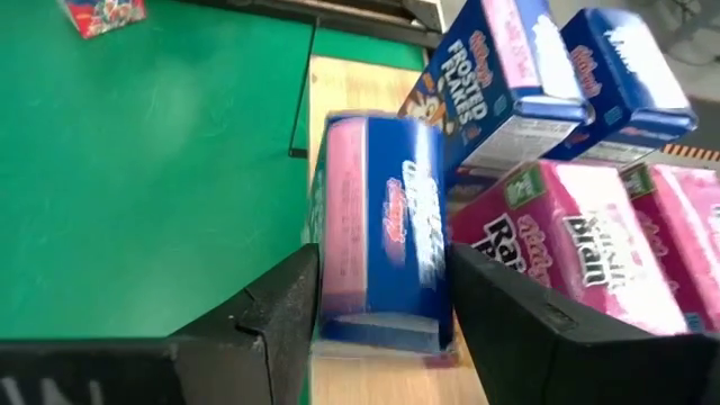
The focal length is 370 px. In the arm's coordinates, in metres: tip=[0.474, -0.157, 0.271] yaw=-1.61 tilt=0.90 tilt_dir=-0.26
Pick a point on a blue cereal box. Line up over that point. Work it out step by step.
Blue cereal box: pixel (380, 231)
Where the gripper would land: (393, 262)
Error right in the picture ≈ -0.008 m
Error up in the picture ≈ 0.005 m
Picture right, in the arm's axes = (cos(yaw), sin(yaw)) = (cos(-1.61), sin(-1.61)) = (-0.039, -0.999)
Picture up, in the arm's axes = (-sin(yaw), cos(yaw)) = (0.999, -0.039)
Move = error right × picture right + error up × picture up = -0.008 × (-0.039, -0.999) + 0.005 × (0.999, -0.039) = (0.005, 0.008) m
Goal = tip + move = (0.474, -0.157) + (0.005, 0.008) = (0.479, -0.149) m
Length of the move = √(0.005² + 0.008²) = 0.009 m
Lined up before moving (within 0.02 m)? 0.009 < 0.02, so yes
